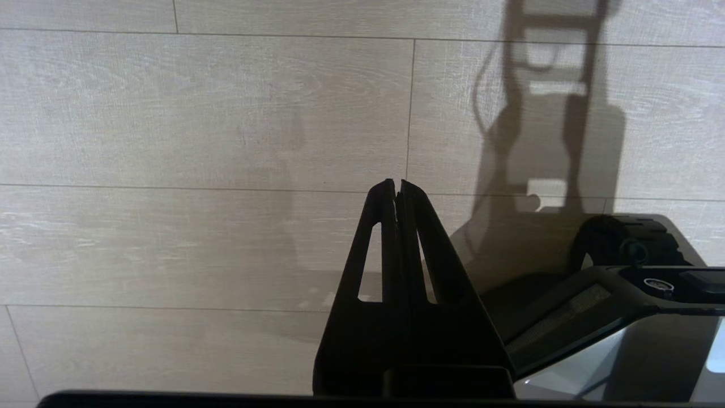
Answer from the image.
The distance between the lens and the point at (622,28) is 436 millimeters.
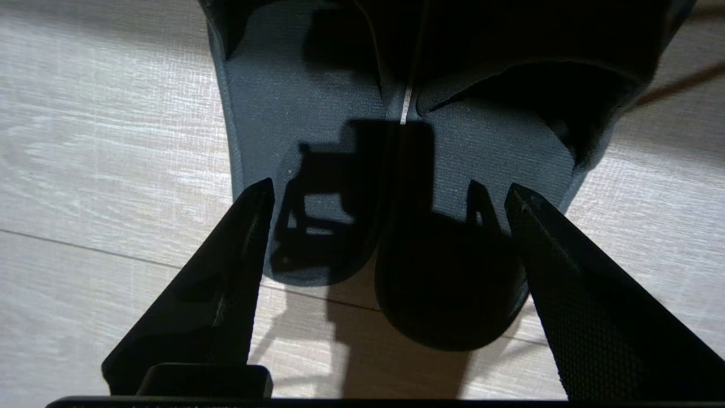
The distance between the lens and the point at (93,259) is 205 millimeters.
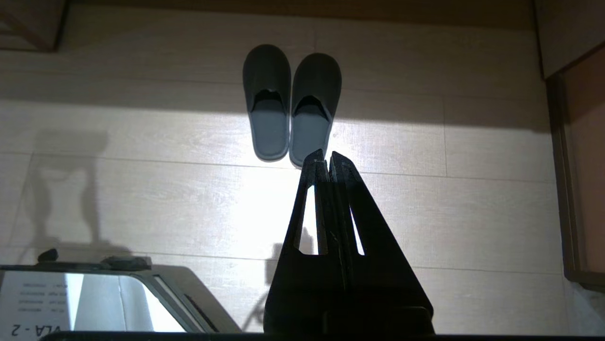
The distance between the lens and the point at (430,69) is 724 millimeters.
